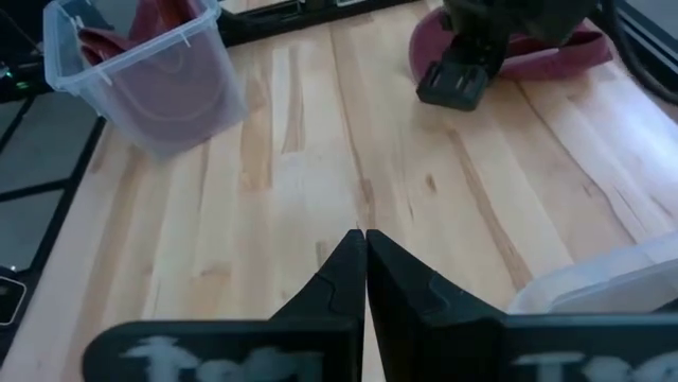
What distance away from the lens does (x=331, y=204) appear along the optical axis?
373mm

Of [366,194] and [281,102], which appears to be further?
[281,102]

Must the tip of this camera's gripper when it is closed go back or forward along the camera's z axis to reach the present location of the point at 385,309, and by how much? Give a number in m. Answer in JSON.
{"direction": "back", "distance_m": 0.029}

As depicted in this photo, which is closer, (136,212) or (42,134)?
(136,212)

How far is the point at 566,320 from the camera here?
3.5 cm

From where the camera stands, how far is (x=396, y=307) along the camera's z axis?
0.071 meters

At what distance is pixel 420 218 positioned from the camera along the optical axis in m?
0.343

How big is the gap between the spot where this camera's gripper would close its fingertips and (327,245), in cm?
23.9

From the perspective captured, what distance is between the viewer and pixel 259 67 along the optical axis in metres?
0.554

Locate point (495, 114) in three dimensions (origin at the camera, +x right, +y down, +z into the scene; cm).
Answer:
(18.6, -9.0, 40.3)

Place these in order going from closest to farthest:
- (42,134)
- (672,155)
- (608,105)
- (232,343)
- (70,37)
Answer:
(232,343) → (672,155) → (608,105) → (70,37) → (42,134)

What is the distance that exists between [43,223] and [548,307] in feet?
1.803

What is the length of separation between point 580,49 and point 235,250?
416mm

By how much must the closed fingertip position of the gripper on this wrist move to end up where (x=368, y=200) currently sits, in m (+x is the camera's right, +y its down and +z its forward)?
(0.022, -0.009, 0.258)

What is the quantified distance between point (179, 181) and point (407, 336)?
430 mm

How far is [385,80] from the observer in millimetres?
477

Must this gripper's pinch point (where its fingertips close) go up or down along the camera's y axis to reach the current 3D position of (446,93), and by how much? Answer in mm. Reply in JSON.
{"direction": "up", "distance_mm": 104}

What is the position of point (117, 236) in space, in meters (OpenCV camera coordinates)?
(-0.259, 0.053, 0.403)

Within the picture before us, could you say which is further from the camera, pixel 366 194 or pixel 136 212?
pixel 136 212

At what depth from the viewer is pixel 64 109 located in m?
0.591

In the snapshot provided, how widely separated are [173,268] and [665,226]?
464mm

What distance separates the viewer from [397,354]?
7.3 cm

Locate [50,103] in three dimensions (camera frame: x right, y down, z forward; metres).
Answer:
(-0.516, -0.157, 0.613)

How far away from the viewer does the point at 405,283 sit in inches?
2.78

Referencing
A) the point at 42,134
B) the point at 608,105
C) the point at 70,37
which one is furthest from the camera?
the point at 42,134

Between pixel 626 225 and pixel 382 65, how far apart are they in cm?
34.5

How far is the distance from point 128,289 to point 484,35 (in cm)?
42.9
